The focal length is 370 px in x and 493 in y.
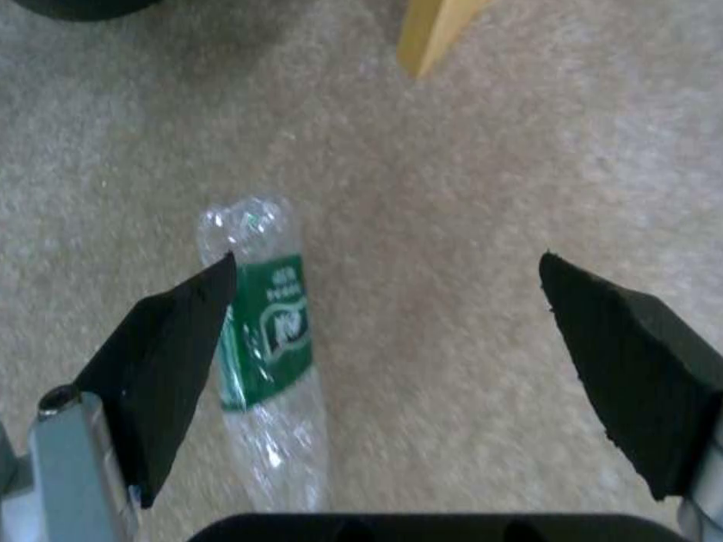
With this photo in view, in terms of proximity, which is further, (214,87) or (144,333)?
(214,87)

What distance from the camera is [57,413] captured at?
6.4cm

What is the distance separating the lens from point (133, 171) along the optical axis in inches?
10.73

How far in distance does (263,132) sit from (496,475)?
26.1 cm

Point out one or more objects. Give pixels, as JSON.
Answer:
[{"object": "clear green-labelled bottle", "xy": [274, 339]}]

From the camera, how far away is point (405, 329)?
285mm

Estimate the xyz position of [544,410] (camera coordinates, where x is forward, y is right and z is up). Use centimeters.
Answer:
(28.0, 13.7, -7.9)

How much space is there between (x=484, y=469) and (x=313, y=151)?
0.222 metres

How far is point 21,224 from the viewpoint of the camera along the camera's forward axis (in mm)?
257

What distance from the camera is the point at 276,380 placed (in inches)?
9.03

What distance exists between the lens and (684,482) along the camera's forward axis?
0.076m

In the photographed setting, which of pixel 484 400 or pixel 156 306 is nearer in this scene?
pixel 156 306

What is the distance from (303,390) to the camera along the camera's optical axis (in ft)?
0.791

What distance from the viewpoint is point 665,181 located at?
12.65 inches

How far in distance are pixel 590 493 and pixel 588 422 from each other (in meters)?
0.036

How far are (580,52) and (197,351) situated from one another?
368 mm

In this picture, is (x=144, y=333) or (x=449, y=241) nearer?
(x=144, y=333)

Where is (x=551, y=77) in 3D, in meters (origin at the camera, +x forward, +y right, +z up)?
(0.323, 0.166, 0.127)
